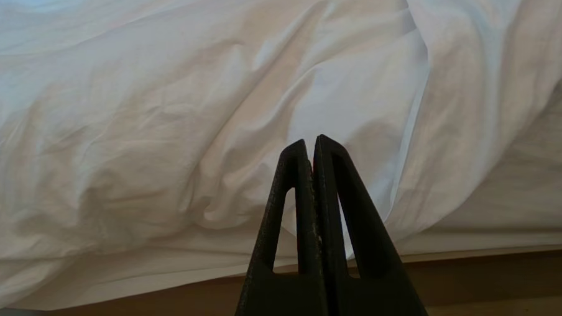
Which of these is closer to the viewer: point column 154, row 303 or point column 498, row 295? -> point column 498, row 295
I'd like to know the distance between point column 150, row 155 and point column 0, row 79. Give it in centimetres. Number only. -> 17.1
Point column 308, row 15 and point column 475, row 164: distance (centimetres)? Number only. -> 20.3
